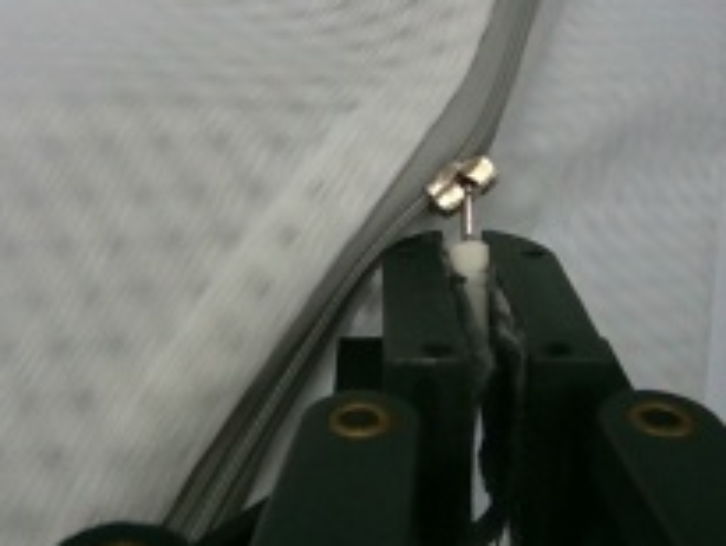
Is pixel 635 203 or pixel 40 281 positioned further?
pixel 635 203

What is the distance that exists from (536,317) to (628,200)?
0.344 feet

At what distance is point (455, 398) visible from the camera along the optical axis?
0.243 feet

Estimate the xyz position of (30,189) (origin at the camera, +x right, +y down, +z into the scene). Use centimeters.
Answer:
(-6.3, -1.6, 14.8)

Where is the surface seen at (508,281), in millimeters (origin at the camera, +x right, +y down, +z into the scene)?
(17, 1, 88)

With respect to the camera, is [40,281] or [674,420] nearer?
[674,420]

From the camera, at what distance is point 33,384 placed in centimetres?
13.3

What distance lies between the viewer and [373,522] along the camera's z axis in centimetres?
5.7

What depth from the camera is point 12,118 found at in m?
0.15

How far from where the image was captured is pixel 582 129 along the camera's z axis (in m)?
0.18

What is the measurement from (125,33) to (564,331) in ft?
0.42

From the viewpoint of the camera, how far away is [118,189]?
5.52 inches

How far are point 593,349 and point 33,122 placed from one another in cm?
12.5

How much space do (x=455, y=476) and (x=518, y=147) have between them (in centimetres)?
11.3

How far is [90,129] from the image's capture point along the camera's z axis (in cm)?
15.2

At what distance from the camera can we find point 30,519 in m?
0.12

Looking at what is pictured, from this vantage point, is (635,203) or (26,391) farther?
(635,203)

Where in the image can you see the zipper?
(518, 15)
